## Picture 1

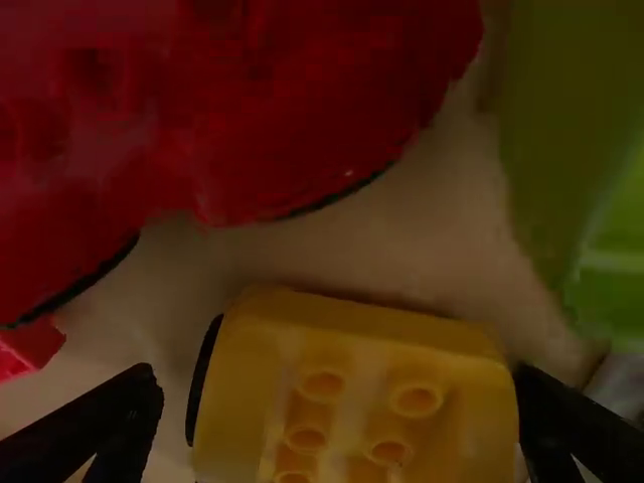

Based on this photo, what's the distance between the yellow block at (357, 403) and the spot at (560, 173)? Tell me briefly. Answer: Just about 5.2 cm.
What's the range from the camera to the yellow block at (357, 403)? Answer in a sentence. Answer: It's roughly 7.1 cm from the lens.
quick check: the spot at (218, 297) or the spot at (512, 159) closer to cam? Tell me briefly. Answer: Looks like the spot at (512, 159).
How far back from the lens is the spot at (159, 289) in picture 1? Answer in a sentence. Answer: It's 8.6 cm away.
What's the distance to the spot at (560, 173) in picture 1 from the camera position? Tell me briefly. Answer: 6.4 cm or so.
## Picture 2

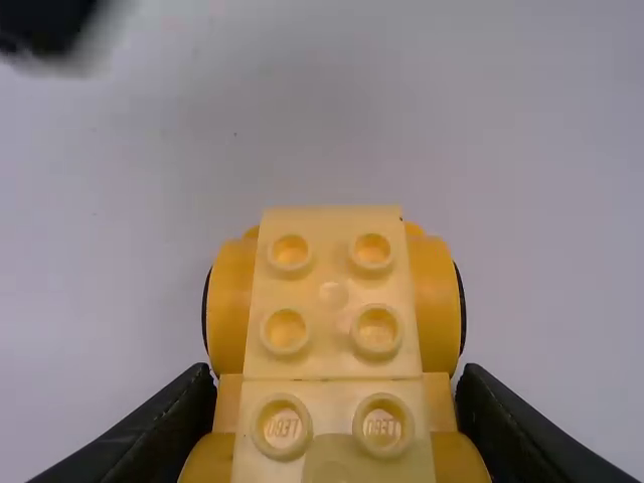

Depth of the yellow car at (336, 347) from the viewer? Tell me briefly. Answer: Approximately 6.8 cm.
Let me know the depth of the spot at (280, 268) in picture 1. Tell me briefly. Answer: Roughly 8.2 cm.
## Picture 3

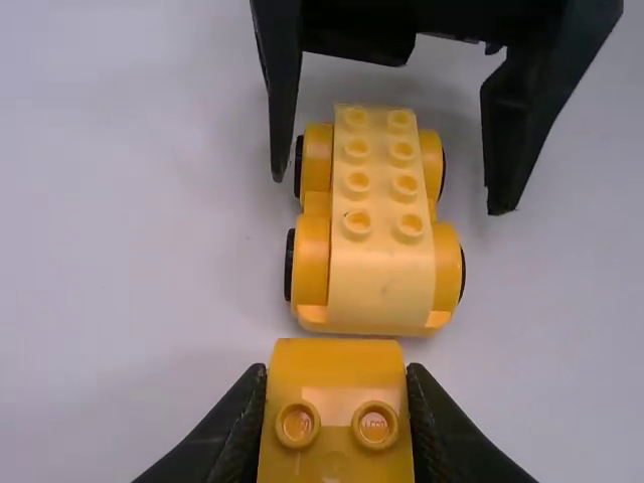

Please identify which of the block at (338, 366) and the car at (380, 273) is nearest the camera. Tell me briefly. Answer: The block, it seems.
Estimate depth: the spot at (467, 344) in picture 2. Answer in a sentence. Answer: I'd estimate 11.0 cm.
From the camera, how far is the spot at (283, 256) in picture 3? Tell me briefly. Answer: 16.1 cm.
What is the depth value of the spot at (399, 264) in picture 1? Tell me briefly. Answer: Somewhere near 8.0 cm.
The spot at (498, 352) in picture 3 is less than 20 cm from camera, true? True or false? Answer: True.
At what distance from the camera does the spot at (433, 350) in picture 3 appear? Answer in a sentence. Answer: That's 14.5 cm.
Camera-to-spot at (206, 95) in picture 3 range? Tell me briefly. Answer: About 20.9 cm from the camera.
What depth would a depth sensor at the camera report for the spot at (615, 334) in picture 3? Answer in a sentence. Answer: It's about 15.4 cm away.
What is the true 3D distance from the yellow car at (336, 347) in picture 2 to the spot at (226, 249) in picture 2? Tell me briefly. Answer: Somewhere around 3.5 cm.
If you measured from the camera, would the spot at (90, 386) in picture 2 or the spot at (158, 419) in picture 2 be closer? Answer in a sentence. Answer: The spot at (158, 419) in picture 2 is nearer.
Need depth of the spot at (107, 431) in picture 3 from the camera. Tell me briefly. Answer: Looks like 12.3 cm.
